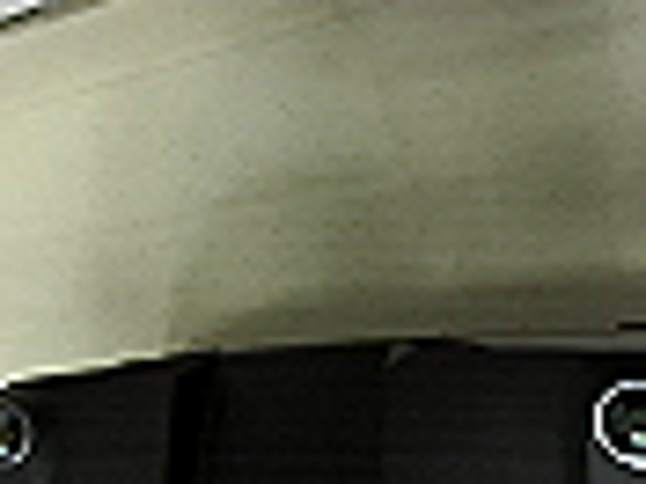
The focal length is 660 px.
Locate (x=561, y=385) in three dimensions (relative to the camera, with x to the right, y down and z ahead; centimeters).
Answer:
(16.5, 9.9, 44.2)

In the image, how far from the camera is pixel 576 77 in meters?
0.77

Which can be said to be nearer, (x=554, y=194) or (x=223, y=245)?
(x=554, y=194)

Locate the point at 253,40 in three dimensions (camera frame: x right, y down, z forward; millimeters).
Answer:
(-96, -286, 969)

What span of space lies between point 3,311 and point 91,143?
304mm

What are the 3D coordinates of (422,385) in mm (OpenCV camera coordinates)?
(74, 106, 483)

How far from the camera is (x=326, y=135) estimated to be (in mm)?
891

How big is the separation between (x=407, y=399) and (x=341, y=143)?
1.534 feet

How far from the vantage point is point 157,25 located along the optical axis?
105.0 centimetres

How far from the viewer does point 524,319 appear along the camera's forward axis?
73.4 centimetres

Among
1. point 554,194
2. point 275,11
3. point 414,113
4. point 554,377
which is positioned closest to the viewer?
point 554,377

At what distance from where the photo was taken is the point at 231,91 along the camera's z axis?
38.20 inches

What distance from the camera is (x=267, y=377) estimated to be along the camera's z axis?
593 millimetres

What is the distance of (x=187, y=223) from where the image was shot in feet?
3.16

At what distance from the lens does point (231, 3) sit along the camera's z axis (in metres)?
1.00

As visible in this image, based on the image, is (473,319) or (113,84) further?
(113,84)

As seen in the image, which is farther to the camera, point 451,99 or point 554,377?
point 451,99

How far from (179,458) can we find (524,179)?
485 mm

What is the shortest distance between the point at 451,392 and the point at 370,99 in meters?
0.50

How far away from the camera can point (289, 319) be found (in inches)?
33.97

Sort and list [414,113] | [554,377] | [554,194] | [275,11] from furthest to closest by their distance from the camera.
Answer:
1. [275,11]
2. [414,113]
3. [554,194]
4. [554,377]

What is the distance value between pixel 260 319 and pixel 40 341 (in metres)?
0.39

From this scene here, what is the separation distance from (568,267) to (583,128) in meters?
0.16
